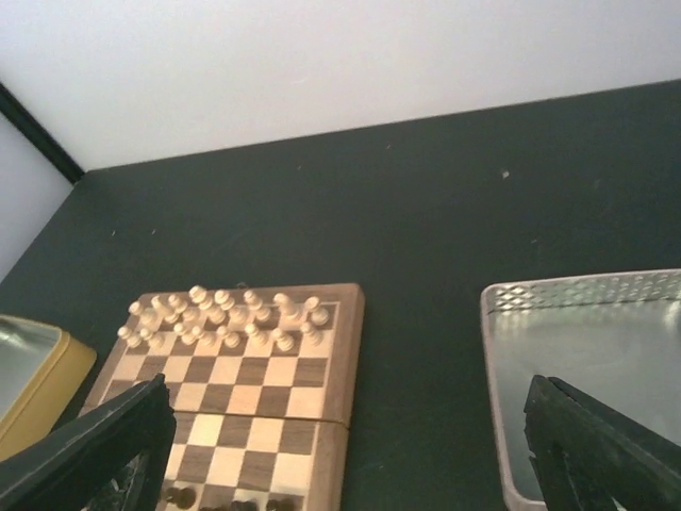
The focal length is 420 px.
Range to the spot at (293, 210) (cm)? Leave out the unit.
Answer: 58.7
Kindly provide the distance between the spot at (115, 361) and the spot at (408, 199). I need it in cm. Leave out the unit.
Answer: 39.8
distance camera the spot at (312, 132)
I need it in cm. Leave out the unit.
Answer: 73.5
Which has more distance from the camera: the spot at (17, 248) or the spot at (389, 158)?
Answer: spot at (17, 248)
